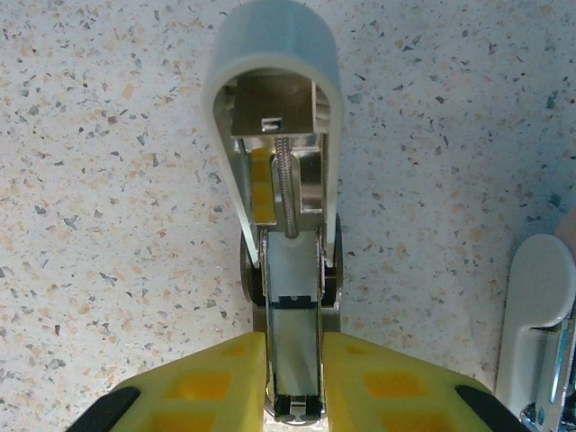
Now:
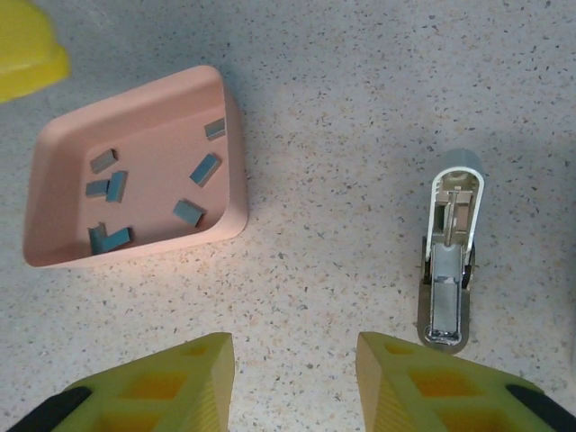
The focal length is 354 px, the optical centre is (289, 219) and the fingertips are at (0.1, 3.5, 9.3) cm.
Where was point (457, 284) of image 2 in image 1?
[315, 307]
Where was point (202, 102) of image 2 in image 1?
out of view
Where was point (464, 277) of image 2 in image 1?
[327, 289]
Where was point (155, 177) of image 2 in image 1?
out of view
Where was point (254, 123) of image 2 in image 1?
out of view
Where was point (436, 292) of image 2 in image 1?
[279, 328]
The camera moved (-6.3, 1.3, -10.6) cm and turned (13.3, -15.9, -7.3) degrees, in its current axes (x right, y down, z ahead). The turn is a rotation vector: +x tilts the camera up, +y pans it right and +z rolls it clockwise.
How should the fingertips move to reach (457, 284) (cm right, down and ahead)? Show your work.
In image 1: (315, 307)
Lens distortion: small
With the camera's turn undone = (315, 307) rotated by (-13.3, 15.9, 7.3) degrees = (407, 420)
Parallax in y = 420 - 284 = 136 px
Pixels from centre = 420 - 219 = 201 px
Depth = (focal length · move down - pixels from centre · move ahead) / parallax = (354 · 1.3 - 201 · (-10.6)) / 136 = (460.2 - (-2130.6)) / 136 = 2590.8 / 136 = 19.1 cm
Right of the camera = (x - centre x) · depth / focal length = (457 - 289) · 19.1 / 354 = 9.1 cm
Down from the camera = (y - centre y) · depth / focal length = (284 - 219) · 19.1 / 354 = 3.5 cm
Offset = (right, down, depth) - fingertips = (9.1, 3.5, 19.1) - (0.1, 3.5, 9.3) = (9.0, 0.0, 9.8) cm
Between the fingers? no
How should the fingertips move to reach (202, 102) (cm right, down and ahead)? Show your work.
In image 1: out of view, so can't triangulate
Estimated depth ≈ 29.0 cm
Right of the camera = (x - centre x) · depth / focal length = (202 - 289) · 29.0 / 354 = -7.1 cm
Down from the camera = (y - centre y) · depth / focal length = (102 - 219) · 29.0 / 354 = -9.6 cm
Offset = (right, down, depth) - fingertips = (-7.1, -9.6, 29.0) - (0.1, 3.5, 9.3) = (-7.2, -13.1, 19.7) cm
Between the fingers? no
